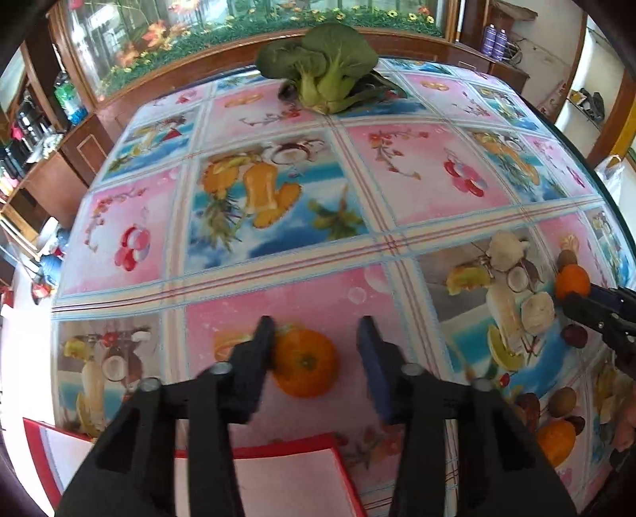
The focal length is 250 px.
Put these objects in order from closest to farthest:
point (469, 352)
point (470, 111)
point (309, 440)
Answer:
1. point (309, 440)
2. point (469, 352)
3. point (470, 111)

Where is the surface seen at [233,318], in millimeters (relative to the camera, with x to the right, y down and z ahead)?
(-46, 32, 129)

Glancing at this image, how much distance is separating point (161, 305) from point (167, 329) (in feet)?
0.06

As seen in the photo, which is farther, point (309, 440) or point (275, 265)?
point (275, 265)

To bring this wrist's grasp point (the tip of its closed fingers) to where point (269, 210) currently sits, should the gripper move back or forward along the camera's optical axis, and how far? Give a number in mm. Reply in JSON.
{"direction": "forward", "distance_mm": 33}

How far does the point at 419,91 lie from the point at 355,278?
299 mm

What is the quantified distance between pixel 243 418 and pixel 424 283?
0.383 feet

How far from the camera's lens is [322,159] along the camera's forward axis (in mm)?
186

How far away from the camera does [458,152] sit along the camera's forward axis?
0.626 feet

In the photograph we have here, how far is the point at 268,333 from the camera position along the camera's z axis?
102mm

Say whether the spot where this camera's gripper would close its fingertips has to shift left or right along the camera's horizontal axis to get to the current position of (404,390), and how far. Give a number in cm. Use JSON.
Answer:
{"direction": "right", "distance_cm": 2.9}

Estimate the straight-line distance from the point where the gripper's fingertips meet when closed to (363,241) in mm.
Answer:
58

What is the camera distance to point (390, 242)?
14.7cm

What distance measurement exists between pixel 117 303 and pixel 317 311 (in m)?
0.14

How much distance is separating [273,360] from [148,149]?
0.28m

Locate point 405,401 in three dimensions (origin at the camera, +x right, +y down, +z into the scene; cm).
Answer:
(2.8, 4.4, 6.4)

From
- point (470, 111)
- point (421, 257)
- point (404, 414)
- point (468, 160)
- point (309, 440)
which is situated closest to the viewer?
point (404, 414)

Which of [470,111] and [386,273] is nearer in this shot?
[386,273]

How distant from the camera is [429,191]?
0.17 metres

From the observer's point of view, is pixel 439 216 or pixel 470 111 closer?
pixel 439 216

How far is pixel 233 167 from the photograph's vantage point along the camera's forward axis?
18.9 centimetres

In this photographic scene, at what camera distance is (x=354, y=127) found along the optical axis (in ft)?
0.69

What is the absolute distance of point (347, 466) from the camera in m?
0.09

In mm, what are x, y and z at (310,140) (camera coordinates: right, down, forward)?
(-4, -108, 200)

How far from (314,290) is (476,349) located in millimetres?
102

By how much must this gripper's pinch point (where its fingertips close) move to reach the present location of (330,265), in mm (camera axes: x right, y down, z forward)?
(9, -33, 11)

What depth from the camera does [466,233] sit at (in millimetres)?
148
